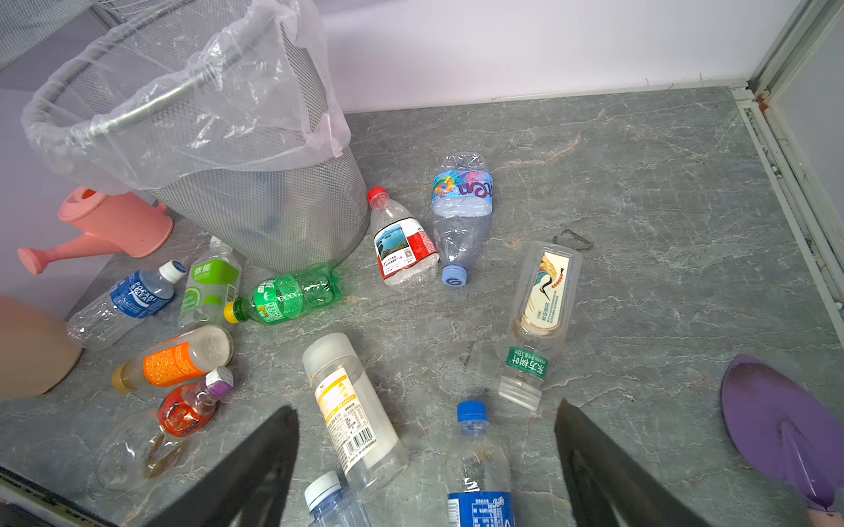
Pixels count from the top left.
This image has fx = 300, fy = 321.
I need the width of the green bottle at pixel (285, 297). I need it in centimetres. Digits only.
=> 5
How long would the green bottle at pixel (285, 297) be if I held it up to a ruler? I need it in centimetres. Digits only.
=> 16
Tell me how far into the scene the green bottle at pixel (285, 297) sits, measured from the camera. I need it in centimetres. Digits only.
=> 39
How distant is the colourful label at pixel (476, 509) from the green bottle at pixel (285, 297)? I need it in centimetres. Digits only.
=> 31
